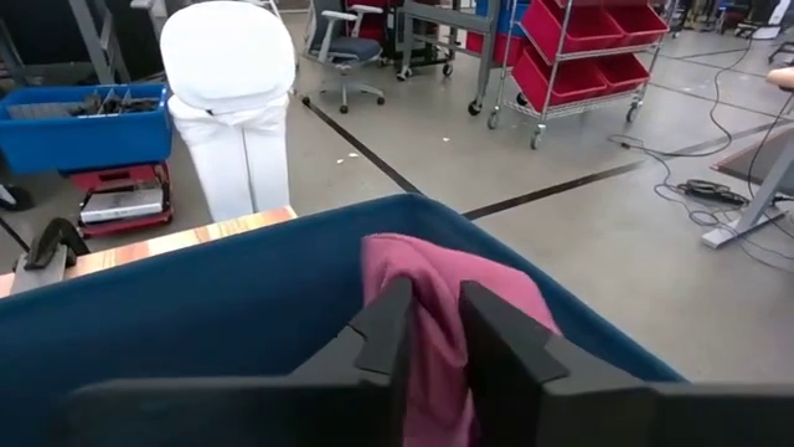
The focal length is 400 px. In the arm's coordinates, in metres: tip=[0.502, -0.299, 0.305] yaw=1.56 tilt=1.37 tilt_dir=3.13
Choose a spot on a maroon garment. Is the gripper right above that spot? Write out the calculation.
Maroon garment: at (434, 266)
Going straight down, the gripper lands at: (437, 294)
Gap right in the image ≈ -0.001 m
Gap up in the image ≈ 0.004 m
Image right, in the arm's axes = (cos(yaw), sin(yaw)) = (cos(1.56), sin(1.56)) = (0.011, 1.000)
Image up, in the arm's axes = (-sin(yaw), cos(yaw)) = (-1.000, 0.011)
Move = gap right × image right + gap up × image up = -0.001 × (0.011, 1.000) + 0.004 × (-1.000, 0.011) = (-0.004, -0.001) m
Target = tip + move = (0.502, -0.299) + (-0.004, -0.001) = (0.498, -0.300) m
Distance to move = √((-0.004)² + (-0.001)²) = 0.004 m
Lined up (within 0.02 m)? 0.004 < 0.02, so yes
